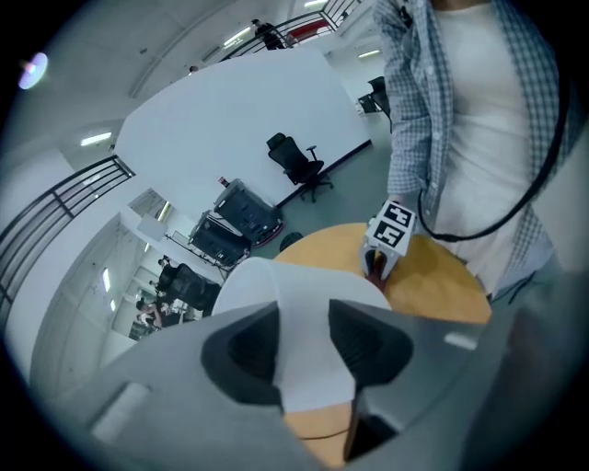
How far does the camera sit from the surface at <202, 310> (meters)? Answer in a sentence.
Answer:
The camera is 1.43 m from the surface at <202, 310>.
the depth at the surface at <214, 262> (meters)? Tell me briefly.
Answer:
2.17 m or so.
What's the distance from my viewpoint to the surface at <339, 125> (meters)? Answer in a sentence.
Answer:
The depth is 1.77 m.
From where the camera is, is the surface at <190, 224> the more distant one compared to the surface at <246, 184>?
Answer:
Yes.
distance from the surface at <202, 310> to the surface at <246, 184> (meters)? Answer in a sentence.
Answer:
It comes to 1.95 m.
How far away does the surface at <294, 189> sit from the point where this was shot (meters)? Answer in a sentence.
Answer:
It's 2.31 m away.
